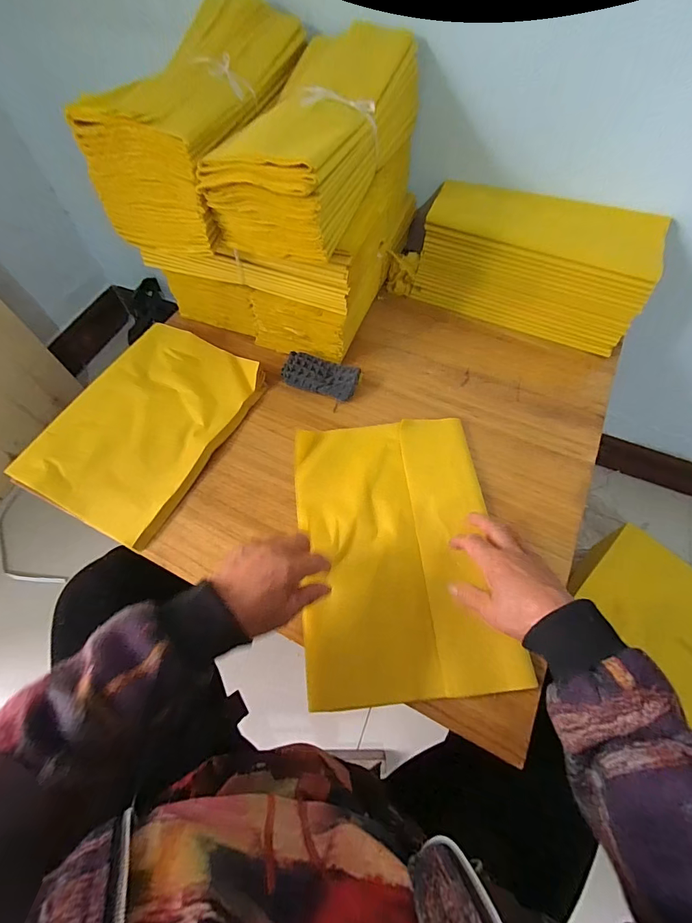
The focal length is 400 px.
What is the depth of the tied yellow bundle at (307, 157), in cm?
48.1
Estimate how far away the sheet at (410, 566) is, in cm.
45.8
